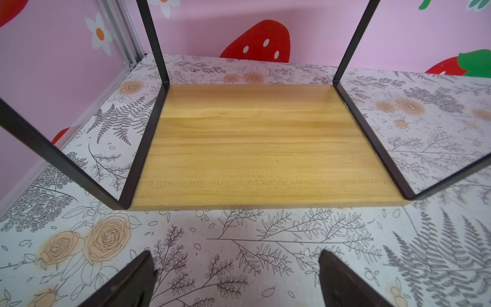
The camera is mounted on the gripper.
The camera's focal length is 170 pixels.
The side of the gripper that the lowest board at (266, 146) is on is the right.
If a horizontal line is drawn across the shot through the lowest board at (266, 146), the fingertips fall below it.
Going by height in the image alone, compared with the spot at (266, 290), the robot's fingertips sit higher.
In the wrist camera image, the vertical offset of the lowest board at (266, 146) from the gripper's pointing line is 0.6cm up.
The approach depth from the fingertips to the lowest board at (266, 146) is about 13.3cm.
